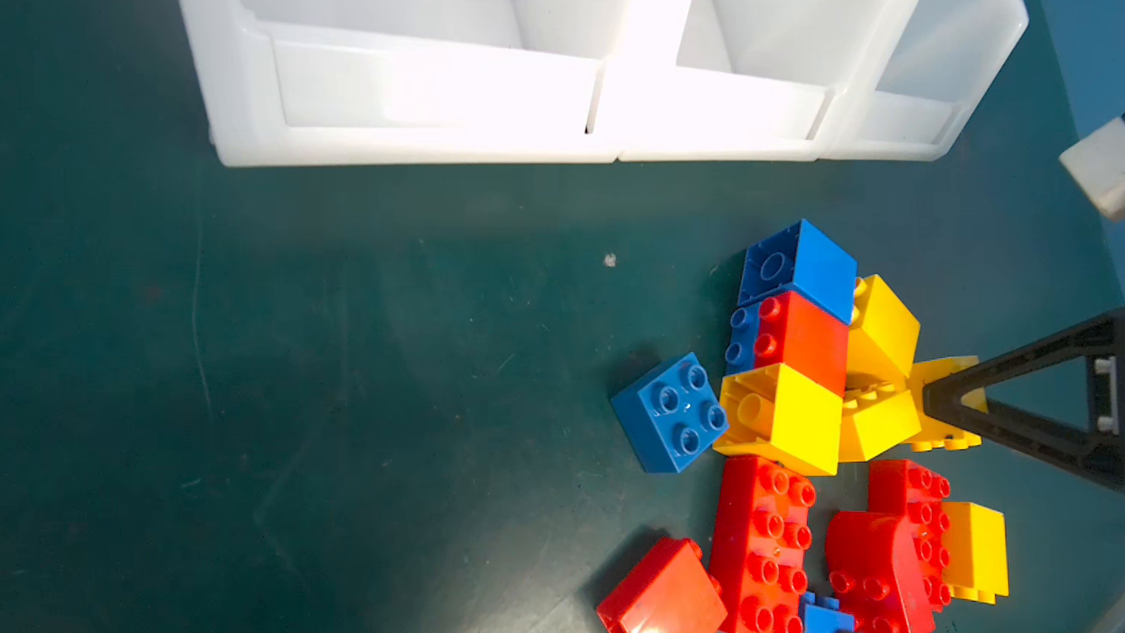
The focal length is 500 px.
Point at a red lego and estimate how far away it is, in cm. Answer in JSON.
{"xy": [767, 497], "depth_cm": 19.9}
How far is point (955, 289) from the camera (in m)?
0.329
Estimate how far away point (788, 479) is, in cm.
20.2
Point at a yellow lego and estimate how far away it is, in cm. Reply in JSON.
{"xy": [786, 414], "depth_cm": 19.4}
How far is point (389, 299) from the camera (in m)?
0.157
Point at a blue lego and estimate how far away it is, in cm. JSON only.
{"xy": [668, 408], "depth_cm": 17.9}
